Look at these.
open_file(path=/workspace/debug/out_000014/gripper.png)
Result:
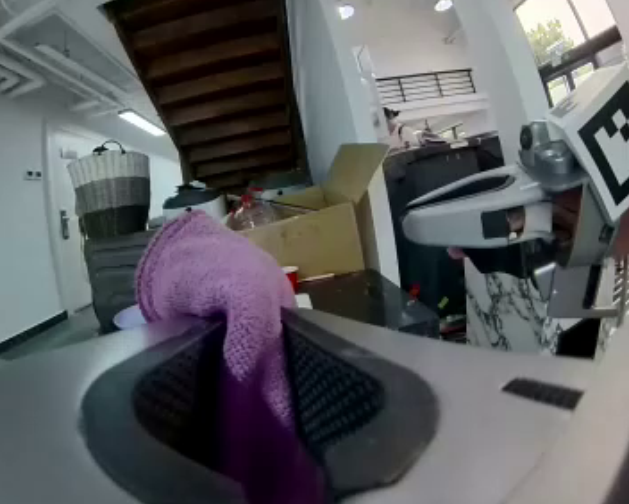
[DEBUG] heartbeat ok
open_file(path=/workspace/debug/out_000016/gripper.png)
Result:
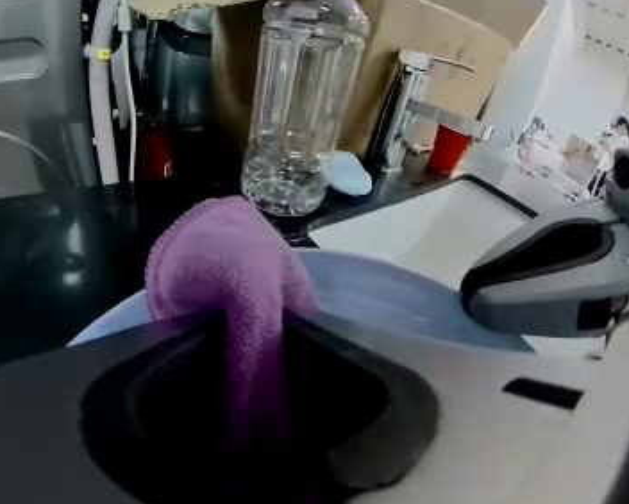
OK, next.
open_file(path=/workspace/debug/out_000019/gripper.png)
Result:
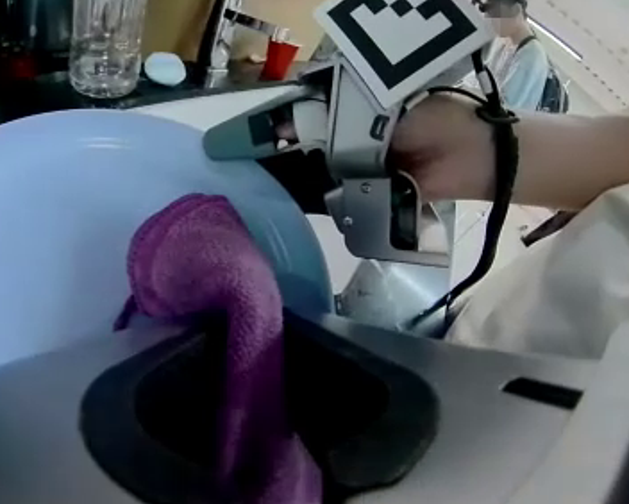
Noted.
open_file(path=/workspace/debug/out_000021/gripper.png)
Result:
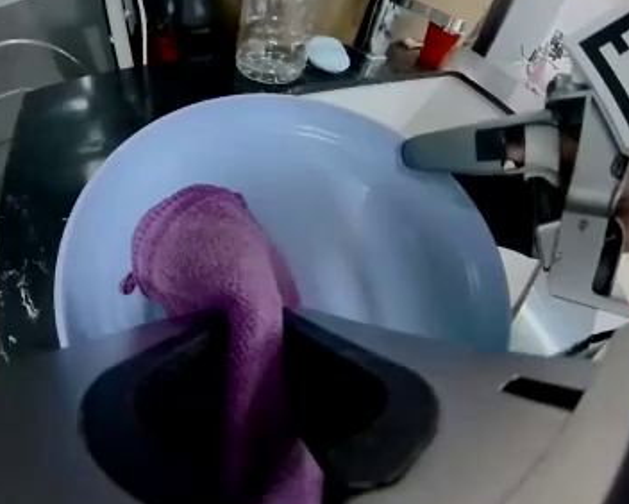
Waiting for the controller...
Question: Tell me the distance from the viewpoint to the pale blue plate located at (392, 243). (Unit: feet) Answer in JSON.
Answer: {"estimate_ft": 0.7}

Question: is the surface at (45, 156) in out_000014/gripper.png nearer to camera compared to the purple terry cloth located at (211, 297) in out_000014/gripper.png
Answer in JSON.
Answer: {"estimate": false}

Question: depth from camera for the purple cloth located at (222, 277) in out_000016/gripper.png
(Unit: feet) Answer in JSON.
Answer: {"estimate_ft": 0.3}

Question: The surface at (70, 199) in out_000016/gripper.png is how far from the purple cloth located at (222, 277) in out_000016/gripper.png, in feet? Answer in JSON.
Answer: {"estimate_ft": 0.7}

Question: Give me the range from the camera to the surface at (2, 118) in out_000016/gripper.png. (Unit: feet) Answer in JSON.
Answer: {"estimate_ft": 0.5}

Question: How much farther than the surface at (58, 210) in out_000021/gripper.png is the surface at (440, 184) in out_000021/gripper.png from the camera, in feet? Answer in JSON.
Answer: {"estimate_ft": 0.2}

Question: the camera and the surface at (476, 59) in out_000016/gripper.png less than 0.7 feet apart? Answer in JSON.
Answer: {"estimate": false}

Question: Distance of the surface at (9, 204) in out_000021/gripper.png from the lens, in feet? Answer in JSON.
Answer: {"estimate_ft": 0.4}

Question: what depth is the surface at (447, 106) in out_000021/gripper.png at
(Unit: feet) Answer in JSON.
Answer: {"estimate_ft": 1.4}

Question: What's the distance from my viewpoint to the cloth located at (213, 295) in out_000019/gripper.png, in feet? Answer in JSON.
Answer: {"estimate_ft": 0.3}

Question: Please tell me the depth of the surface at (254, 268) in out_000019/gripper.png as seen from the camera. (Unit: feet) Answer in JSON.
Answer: {"estimate_ft": 0.3}

